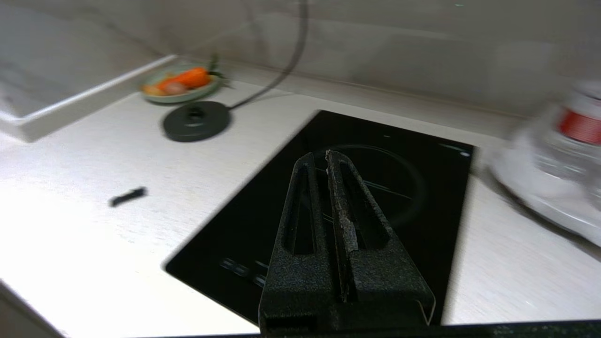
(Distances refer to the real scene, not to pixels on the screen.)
* **line length point (223, 250) to point (533, 39):** 0.56 meters
* **depth of point (33, 258):** 0.38 meters
* **camera-to-point (413, 116) distance:** 0.62 meters
* **farther of point (539, 113) and point (573, 186):** point (539, 113)
* **front-most of point (161, 299), point (533, 39):** point (161, 299)
* **depth reading for point (223, 250):** 0.38 meters
